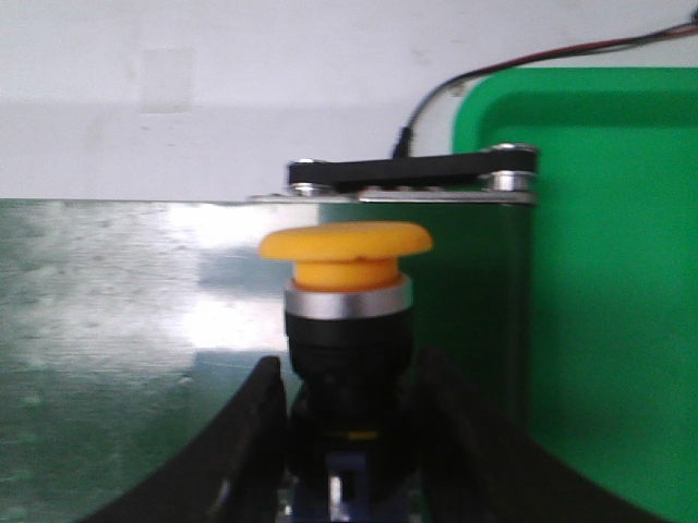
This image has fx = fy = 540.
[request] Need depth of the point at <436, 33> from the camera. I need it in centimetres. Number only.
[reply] 32.4
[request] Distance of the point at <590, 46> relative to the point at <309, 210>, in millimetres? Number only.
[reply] 206
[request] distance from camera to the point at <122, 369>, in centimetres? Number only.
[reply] 22.9
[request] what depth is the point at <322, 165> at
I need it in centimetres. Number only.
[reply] 26.5
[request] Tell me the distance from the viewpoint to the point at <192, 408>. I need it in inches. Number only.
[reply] 9.0
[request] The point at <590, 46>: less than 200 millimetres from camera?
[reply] no
